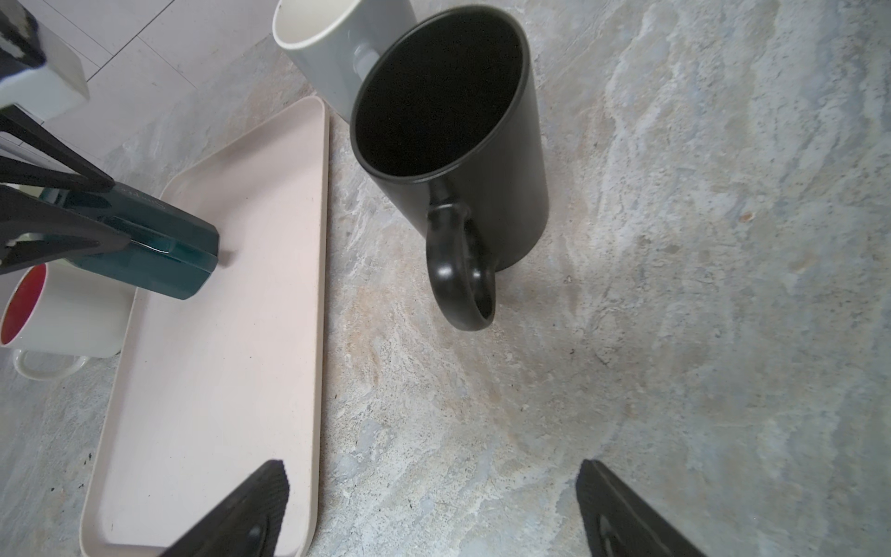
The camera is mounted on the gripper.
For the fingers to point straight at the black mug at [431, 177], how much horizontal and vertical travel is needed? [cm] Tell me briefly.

I'd say 0.1 centimetres to the left and 7.2 centimetres up.

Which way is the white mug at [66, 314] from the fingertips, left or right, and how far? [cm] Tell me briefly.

Approximately 37.4 centimetres to the left.

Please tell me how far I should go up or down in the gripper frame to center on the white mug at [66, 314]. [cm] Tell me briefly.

Go 6.9 centimetres down.

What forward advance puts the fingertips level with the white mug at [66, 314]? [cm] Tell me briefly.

The white mug at [66, 314] is 21.1 centimetres ahead.

